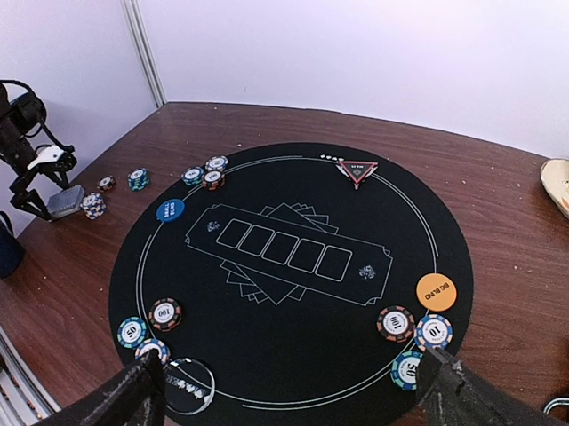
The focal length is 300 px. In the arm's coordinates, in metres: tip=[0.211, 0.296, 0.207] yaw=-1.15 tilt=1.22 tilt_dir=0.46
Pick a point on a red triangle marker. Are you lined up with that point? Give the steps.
Red triangle marker: at (356, 171)
Spot straight below the gripper: (318, 424)
Error right in the image ≈ 0.081 m
Error up in the image ≈ 0.344 m
Image right, in the arm's axes = (cos(yaw), sin(yaw)) = (cos(-1.15), sin(-1.15)) = (0.408, -0.913)
Image up, in the arm's axes = (-sin(yaw), cos(yaw)) = (0.913, 0.408)
Move = error right × image right + error up × image up = 0.081 × (0.408, -0.913) + 0.344 × (0.913, 0.408) = (0.347, 0.066) m
New position = tip + move = (0.211, 0.296) + (0.347, 0.066) = (0.558, 0.362) m
Length of the move = √(0.347² + 0.066²) = 0.353 m
Lined up (within 0.02 m)? 0.353 ≥ 0.02, so no
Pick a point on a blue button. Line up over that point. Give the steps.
Blue button: at (170, 210)
Spot straight below the gripper: (318, 424)
Error right in the image ≈ -0.211 m
Error up in the image ≈ 0.295 m
Image right, in the arm's axes = (cos(yaw), sin(yaw)) = (cos(-1.15), sin(-1.15)) = (0.408, -0.913)
Image up, in the arm's axes = (-sin(yaw), cos(yaw)) = (0.913, 0.408)
Move = error right × image right + error up × image up = -0.211 × (0.408, -0.913) + 0.295 × (0.913, 0.408) = (0.183, 0.313) m
New position = tip + move = (0.211, 0.296) + (0.183, 0.313) = (0.394, 0.609) m
Length of the move = √(0.183² + 0.313²) = 0.363 m
Lined up before the move (within 0.02 m)? 0.363 ≥ 0.02, so no
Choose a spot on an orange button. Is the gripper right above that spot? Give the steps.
Orange button: at (436, 291)
Spot straight below the gripper: (318, 424)
Error right in the image ≈ 0.140 m
Error up in the image ≈ 0.128 m
Image right, in the arm's axes = (cos(yaw), sin(yaw)) = (cos(-1.15), sin(-1.15)) = (0.408, -0.913)
Image up, in the arm's axes = (-sin(yaw), cos(yaw)) = (0.913, 0.408)
Move = error right × image right + error up × image up = 0.140 × (0.408, -0.913) + 0.128 × (0.913, 0.408) = (0.174, -0.076) m
New position = tip + move = (0.211, 0.296) + (0.174, -0.076) = (0.385, 0.220) m
Length of the move = √(0.174² + (-0.076)²) = 0.190 m
Lined up (within 0.02 m)? 0.190 ≥ 0.02, so no
